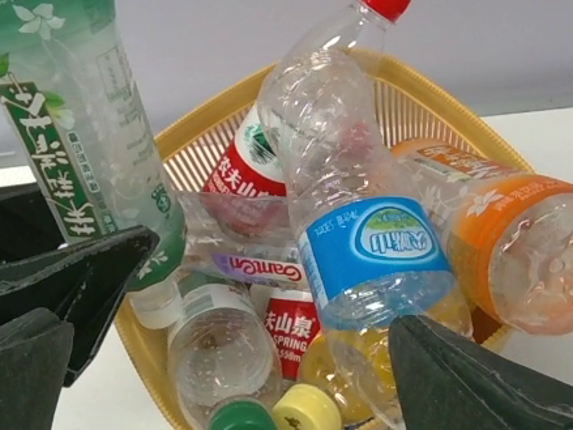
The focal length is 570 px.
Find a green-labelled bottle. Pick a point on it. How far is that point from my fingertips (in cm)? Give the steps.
Where the fingertips would meet: at (226, 320), depth ~ 14.9 cm
Green-labelled bottle: at (58, 97), depth ~ 23.4 cm
Ahead = object depth - fingertip depth = 23.4 - 14.9 = 8.5 cm
Right of the fingertips ~ -7.2 cm
Down from the fingertips ~ -8.2 cm
Distance = sqrt(ahead**2 + right**2 + down**2) = sqrt(8.5**2 + (-7.2)**2 + (-8.2)**2) = 13.8 cm
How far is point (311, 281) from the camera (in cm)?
26.8
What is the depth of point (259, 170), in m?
0.384
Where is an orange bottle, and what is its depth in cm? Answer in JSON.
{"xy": [522, 234], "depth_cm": 21.8}
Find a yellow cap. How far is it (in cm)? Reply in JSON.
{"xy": [306, 420], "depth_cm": 25.8}
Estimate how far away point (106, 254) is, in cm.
26.9
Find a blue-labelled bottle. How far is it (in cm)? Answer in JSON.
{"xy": [372, 255], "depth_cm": 24.4}
